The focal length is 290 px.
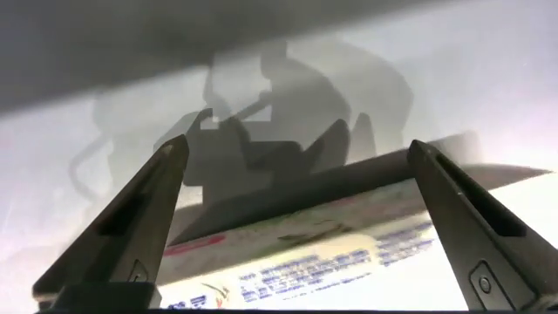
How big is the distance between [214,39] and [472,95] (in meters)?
0.161

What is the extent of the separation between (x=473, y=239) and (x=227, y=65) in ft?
0.481

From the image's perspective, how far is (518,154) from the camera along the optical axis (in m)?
0.177

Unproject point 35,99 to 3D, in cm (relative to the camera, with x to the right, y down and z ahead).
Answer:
(-14.0, -3.6, 16.7)

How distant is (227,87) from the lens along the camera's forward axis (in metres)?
0.171

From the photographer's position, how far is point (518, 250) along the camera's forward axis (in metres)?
0.074

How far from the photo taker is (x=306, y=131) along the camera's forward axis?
17.3 cm

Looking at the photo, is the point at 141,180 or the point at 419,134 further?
the point at 419,134

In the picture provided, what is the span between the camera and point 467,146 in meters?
0.176

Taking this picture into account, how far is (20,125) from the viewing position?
0.166 metres

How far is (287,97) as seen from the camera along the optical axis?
0.565 feet

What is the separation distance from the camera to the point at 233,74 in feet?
0.561

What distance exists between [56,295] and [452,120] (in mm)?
199

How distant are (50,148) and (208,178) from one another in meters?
0.093

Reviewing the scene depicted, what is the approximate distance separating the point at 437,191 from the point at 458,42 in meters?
0.123

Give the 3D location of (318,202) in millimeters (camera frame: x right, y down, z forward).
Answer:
(25, 25, 174)

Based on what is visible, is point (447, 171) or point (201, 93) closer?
point (447, 171)

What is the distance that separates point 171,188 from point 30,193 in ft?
0.376

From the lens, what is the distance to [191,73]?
0.558 feet

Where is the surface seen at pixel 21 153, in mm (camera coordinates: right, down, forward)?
(-147, -5, 166)

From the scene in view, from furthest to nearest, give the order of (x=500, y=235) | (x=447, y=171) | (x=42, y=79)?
(x=42, y=79), (x=447, y=171), (x=500, y=235)

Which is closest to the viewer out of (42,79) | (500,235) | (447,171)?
(500,235)
